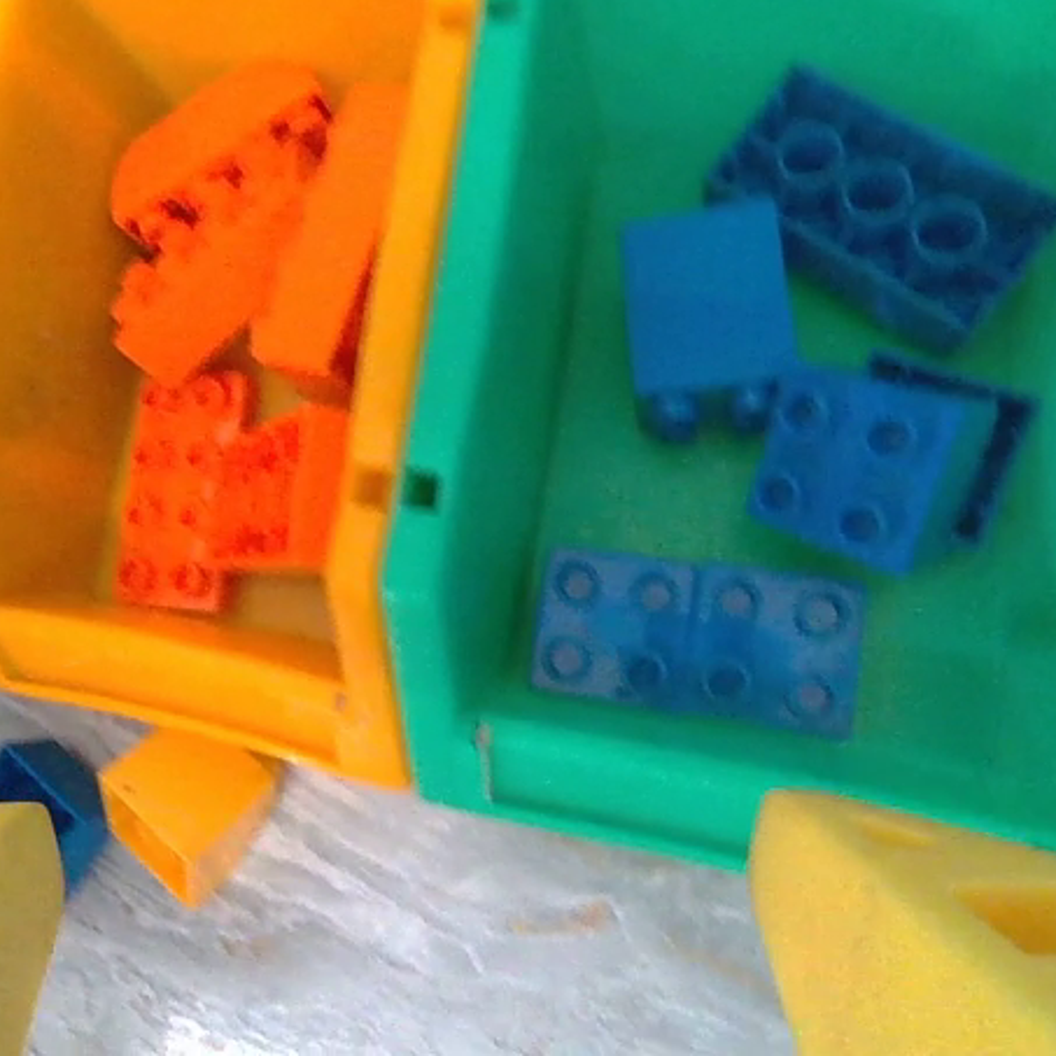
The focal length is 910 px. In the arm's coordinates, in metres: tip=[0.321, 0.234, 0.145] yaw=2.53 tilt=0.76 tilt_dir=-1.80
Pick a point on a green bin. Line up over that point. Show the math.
Green bin: pixel (649, 789)
Spot straight below the gripper: (553, 788)
Offset right in the picture ~ 0.017 m
Offset up in the picture ~ 0.000 m
Picture right, in the arm's axes = (cos(yaw), sin(yaw)) = (cos(2.53), sin(2.53)) = (-0.819, 0.574)
Picture up, in the arm's axes = (-sin(yaw), cos(yaw)) = (-0.574, -0.819)
Move = offset right * picture right + offset up * picture up = 0.017 * (-0.819, 0.574) + 0.000 * (-0.574, -0.819) = (-0.014, 0.010) m
Goal = tip + move = (0.321, 0.234) + (-0.014, 0.010) = (0.307, 0.244) m
Distance to move = sqrt((-0.014)**2 + 0.010**2) = 0.017 m
Lined up before the move (within 0.02 m)? 0.017 < 0.02, so yes
